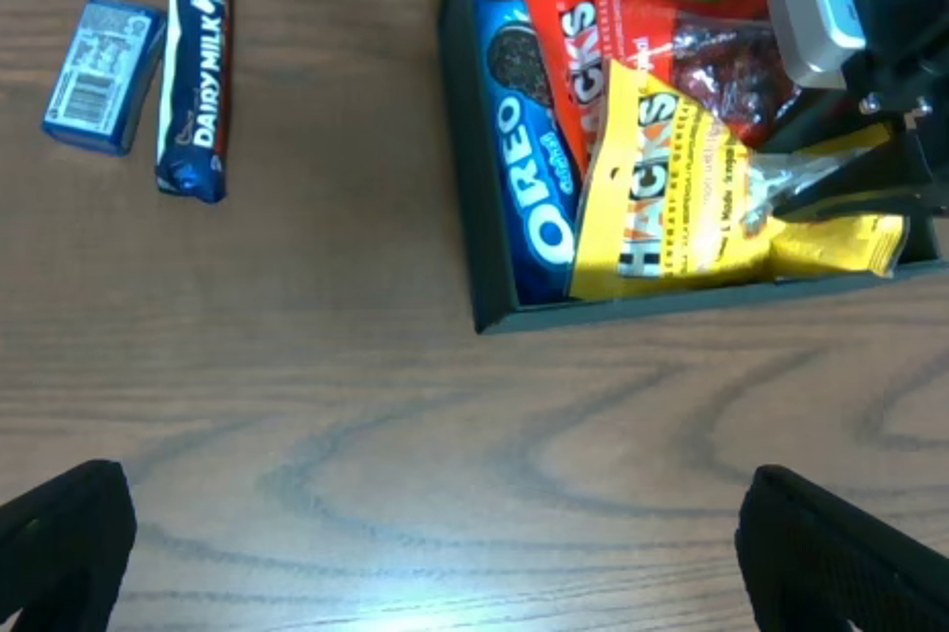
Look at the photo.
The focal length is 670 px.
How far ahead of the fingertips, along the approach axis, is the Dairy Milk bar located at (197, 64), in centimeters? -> 27.8 centimeters forward.
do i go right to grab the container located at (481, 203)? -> yep
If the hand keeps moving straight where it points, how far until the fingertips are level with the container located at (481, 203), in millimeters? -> Around 221 millimeters forward.
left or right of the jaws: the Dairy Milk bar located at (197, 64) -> The answer is left.
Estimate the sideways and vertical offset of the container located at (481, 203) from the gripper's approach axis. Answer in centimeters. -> It's 2.4 centimeters right and 3.8 centimeters down.
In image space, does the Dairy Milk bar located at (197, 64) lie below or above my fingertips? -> The Dairy Milk bar located at (197, 64) appears above the fingertips in the photo.
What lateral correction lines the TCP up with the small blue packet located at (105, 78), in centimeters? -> Should be 16.6 centimeters left.
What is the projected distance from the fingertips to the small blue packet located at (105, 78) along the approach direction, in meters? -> 0.273 meters ahead.
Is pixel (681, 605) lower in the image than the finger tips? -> Yep.
